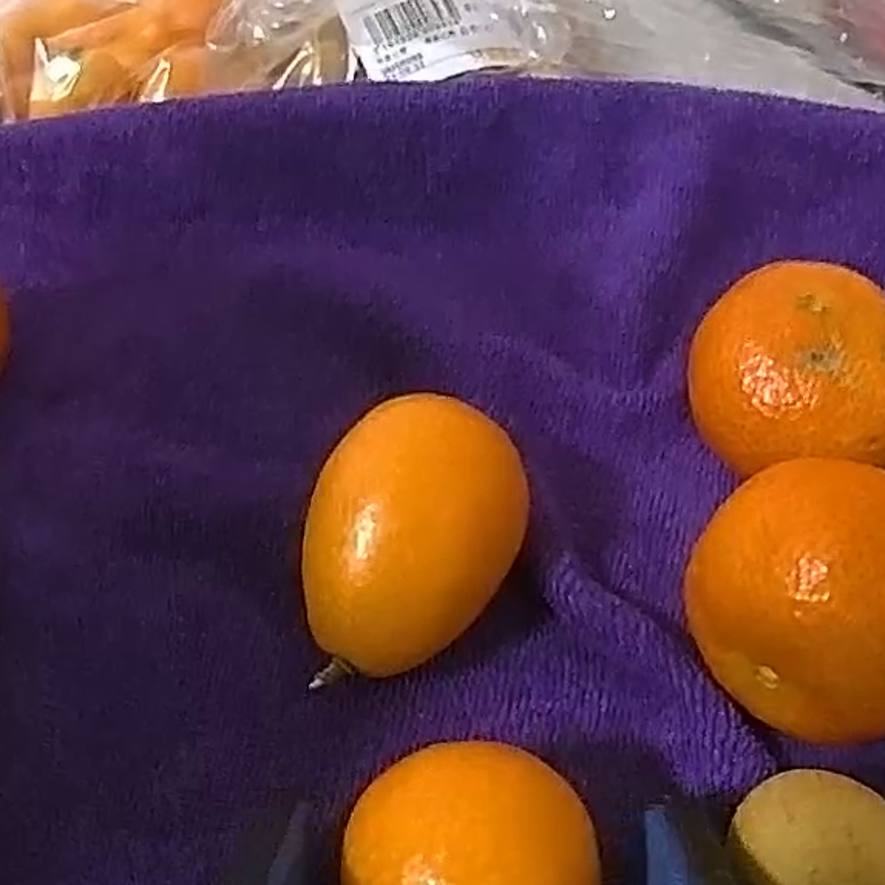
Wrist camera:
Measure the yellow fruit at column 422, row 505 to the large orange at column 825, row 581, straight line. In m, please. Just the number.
0.055

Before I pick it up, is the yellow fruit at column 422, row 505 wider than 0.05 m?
no

